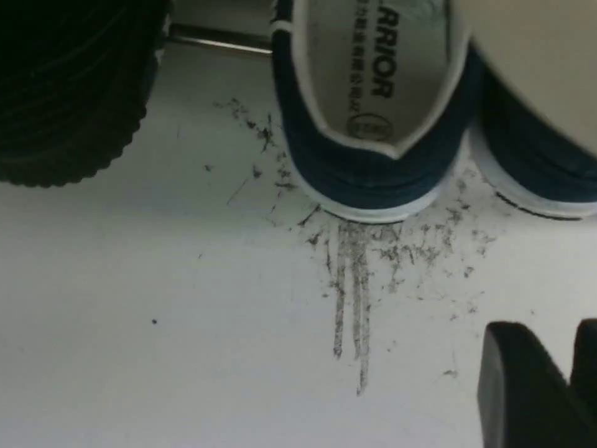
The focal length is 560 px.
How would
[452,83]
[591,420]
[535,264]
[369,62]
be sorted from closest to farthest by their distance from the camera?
[591,420] < [452,83] < [369,62] < [535,264]

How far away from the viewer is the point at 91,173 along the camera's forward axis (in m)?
0.24

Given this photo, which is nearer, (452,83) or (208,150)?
(452,83)

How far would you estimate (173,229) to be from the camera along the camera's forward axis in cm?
31.7

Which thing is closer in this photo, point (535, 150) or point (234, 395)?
point (535, 150)

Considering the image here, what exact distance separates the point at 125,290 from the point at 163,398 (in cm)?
6.2

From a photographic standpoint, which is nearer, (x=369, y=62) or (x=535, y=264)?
(x=369, y=62)

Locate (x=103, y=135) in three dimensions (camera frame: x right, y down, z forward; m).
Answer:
(-0.077, -0.035, 0.227)

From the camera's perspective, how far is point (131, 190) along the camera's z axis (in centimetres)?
32.3

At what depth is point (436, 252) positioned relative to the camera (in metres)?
0.30

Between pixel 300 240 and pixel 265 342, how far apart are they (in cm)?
5.8

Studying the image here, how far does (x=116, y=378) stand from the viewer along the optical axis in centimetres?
30.9

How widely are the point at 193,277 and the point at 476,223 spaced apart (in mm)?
155

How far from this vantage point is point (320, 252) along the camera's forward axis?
305mm

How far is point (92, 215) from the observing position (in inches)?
12.74

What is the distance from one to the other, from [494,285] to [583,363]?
0.606ft

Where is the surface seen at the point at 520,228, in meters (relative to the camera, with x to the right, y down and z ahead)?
(0.116, 0.002, 0.294)

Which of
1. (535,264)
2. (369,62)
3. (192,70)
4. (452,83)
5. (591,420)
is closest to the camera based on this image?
(591,420)

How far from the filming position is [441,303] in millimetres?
294

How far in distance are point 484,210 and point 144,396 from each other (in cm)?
20.7

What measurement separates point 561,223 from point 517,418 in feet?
0.79

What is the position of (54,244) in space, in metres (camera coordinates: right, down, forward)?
(-0.138, 0.011, 0.324)

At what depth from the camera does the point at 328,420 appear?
0.961ft
